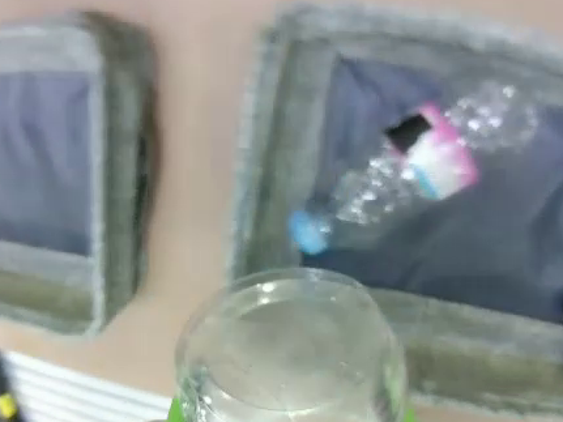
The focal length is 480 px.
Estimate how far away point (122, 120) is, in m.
0.300
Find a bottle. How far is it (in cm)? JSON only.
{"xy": [425, 160], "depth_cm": 25.6}
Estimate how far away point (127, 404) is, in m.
0.660
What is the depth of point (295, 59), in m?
0.289
